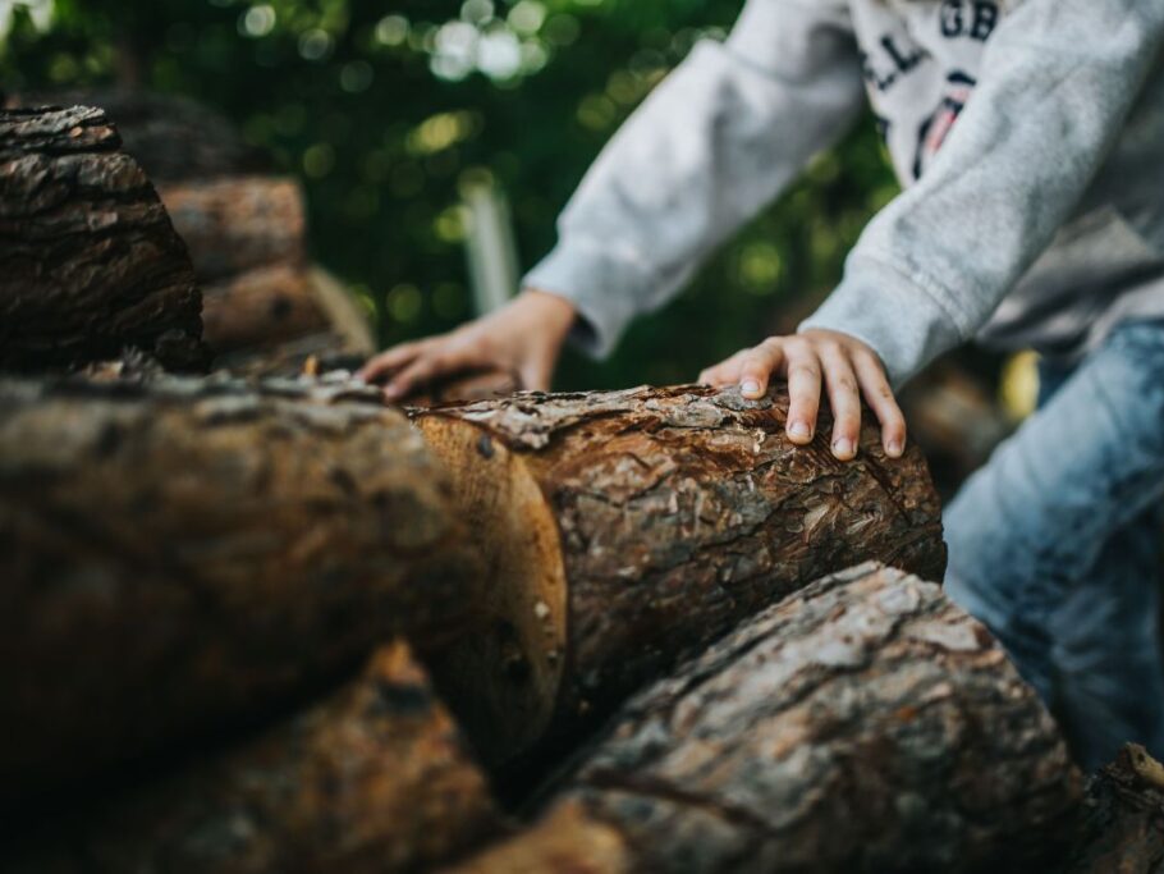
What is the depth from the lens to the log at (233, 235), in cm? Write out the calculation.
Opposite edges: (165, 207), (305, 207)
Physical span parallel to the image plane ≈ 10.9 cm
Span in pixels = 305 − 165 = 140 px
Focal length ≈ 1330 px
Depth = focal length × physical span ÷ span in pixels = 1330 × 10.9 ÷ 140 = 103.5 cm
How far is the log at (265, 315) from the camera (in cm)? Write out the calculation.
Opposite edges: (203, 333), (321, 298)
Physical span parallel to the image plane ≈ 9.0 cm
Span in pixels = √((321 − 203)² + (333 − 298)²) = 123 px
Depth = focal length × physical span ÷ span in pixels = 1330 × 9.0 ÷ 123 = 97.3 cm
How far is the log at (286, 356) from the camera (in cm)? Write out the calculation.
Opposite edges: (220, 359), (372, 349)
Physical span parallel to the image plane ≈ 10.2 cm
Span in pixels = √((372 − 220)² + (359 − 349)²) = 152 px
Depth = focal length × physical span ÷ span in pixels = 1330 × 10.2 ÷ 152 = 89.2 cm
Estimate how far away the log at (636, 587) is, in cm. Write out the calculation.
Opposite edges: (461, 510), (941, 510)
Physical span parallel to the image plane ≈ 20.6 cm
Span in pixels = 941 − 461 = 480 px
Depth = focal length × physical span ÷ span in pixels = 1330 × 20.6 ÷ 480 = 57.1 cm
